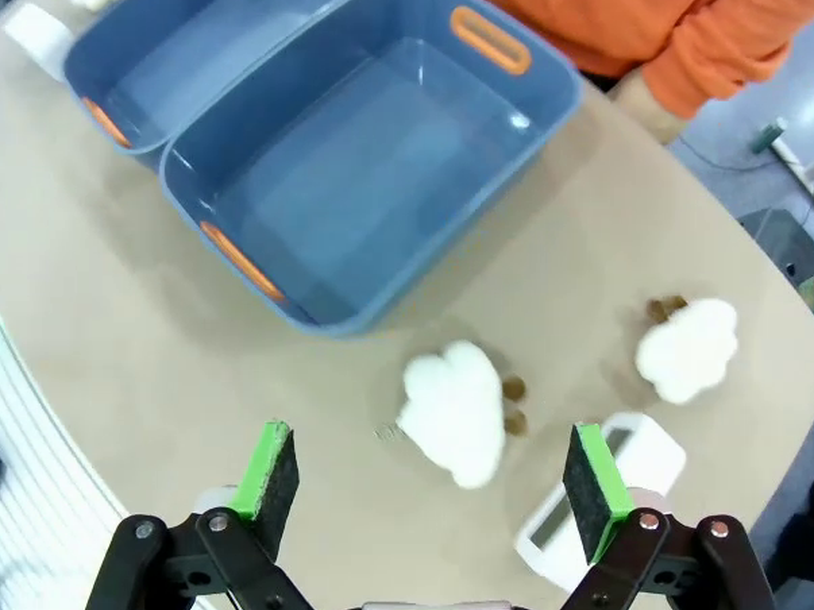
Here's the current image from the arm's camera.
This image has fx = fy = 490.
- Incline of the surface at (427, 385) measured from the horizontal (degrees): 22°
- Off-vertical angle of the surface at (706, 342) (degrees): 83°
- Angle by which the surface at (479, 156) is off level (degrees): 1°
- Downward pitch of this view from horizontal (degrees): 80°
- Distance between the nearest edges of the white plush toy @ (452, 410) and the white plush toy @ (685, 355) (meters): 0.118 m
